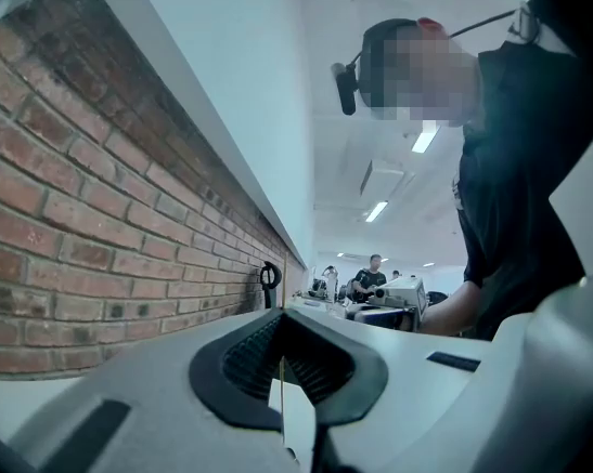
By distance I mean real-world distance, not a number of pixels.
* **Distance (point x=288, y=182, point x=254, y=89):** 0.696 m
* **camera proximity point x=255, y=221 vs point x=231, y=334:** point x=231, y=334
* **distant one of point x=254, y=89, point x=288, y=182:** point x=288, y=182
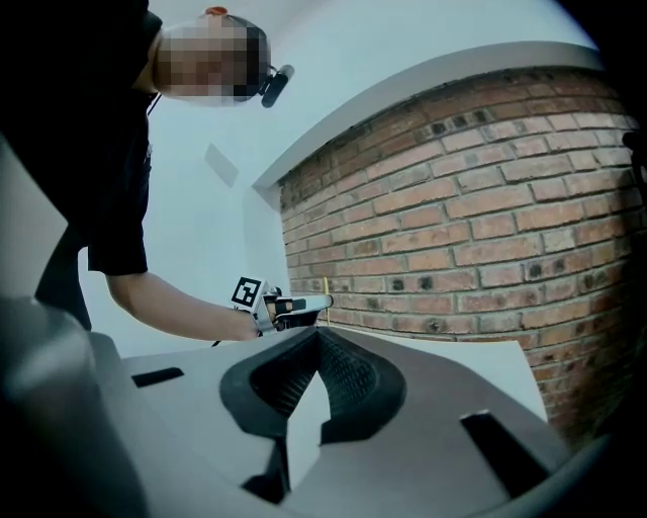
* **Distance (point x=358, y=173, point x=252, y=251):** 0.543 m
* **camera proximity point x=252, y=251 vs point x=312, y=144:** point x=312, y=144
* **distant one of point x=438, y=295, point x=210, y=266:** point x=210, y=266
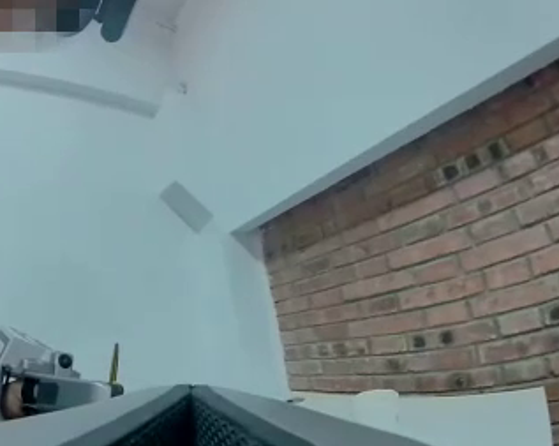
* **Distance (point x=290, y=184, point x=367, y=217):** 0.268 m
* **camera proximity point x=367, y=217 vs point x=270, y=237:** point x=367, y=217
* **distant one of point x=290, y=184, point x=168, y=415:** point x=290, y=184
